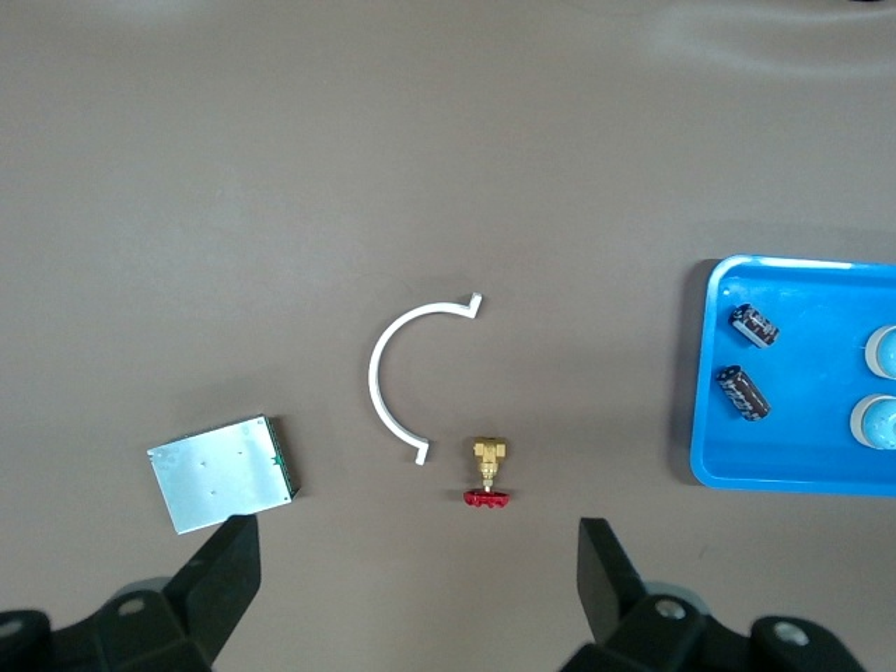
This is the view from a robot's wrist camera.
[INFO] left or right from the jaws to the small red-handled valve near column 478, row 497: Right.
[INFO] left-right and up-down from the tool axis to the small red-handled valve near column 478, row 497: Right: 1.5 inches, then down: 5.7 inches.
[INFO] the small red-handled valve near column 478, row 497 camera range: 23.4 inches.
